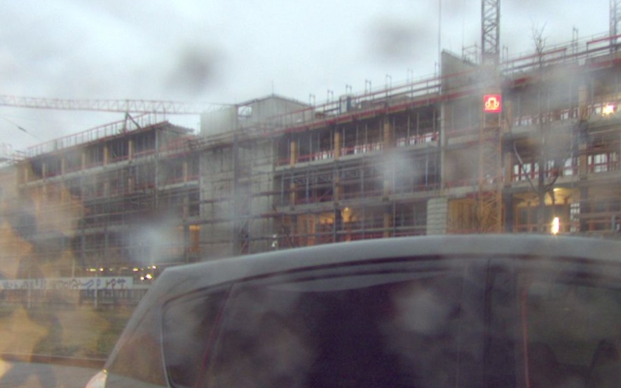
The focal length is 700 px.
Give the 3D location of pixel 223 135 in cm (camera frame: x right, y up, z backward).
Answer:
(-865, 568, -7206)

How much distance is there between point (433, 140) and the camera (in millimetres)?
54688

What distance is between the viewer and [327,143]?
6821 centimetres

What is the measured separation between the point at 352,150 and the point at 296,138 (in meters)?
6.75

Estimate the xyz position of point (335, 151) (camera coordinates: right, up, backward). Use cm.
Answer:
(226, 356, -6146)

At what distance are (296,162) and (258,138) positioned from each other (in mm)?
4438

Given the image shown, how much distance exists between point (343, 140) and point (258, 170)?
10685mm

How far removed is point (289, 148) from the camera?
68.5 meters

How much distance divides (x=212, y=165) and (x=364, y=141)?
66.1ft

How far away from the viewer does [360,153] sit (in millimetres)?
65493

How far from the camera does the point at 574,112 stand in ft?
33.3

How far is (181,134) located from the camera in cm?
8157

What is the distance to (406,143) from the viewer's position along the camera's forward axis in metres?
56.4

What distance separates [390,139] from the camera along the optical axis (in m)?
57.7

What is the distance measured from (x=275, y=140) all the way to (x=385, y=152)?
1309 centimetres

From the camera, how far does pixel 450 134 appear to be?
176ft

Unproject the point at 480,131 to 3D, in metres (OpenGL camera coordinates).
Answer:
(11.50, 4.09, -47.66)
